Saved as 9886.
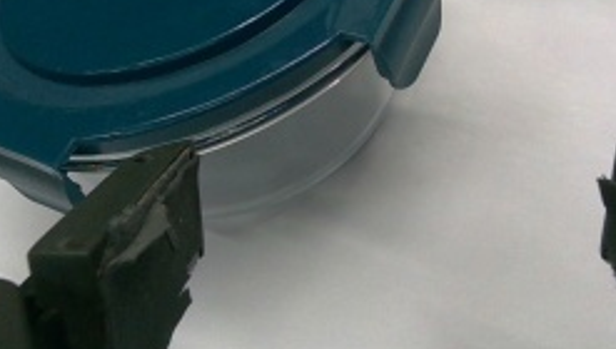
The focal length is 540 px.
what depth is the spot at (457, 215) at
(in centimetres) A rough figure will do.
17 cm
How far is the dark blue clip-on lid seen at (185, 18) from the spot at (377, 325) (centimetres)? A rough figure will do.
10 cm
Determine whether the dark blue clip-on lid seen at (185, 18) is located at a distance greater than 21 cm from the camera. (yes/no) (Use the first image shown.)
no
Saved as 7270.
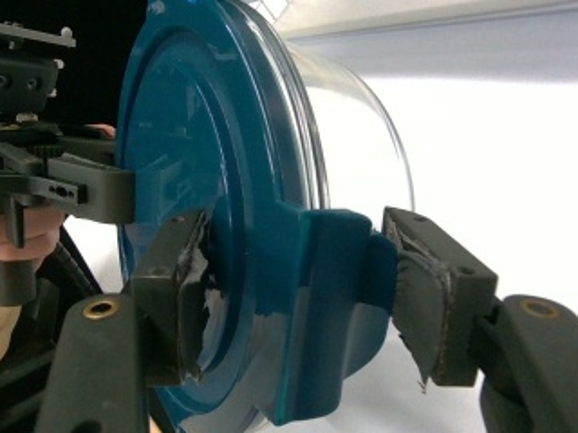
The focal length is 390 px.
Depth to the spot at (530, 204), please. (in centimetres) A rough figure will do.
18 cm
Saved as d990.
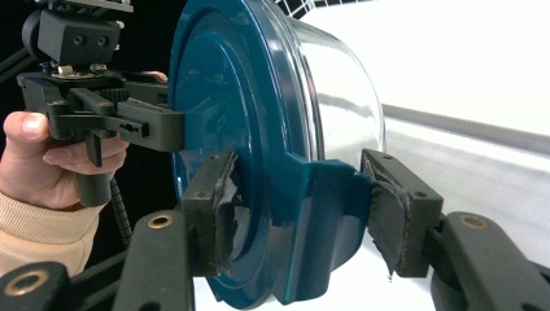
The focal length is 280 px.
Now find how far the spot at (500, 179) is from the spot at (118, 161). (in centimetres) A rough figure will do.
39 cm
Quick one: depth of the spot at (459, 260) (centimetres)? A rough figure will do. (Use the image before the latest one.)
8 cm
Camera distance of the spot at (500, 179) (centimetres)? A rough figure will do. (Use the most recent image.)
31 cm
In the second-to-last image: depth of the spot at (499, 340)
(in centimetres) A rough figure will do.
7 cm
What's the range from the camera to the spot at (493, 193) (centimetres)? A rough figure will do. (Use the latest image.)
30 cm
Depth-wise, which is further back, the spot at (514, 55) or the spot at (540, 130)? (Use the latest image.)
the spot at (514, 55)
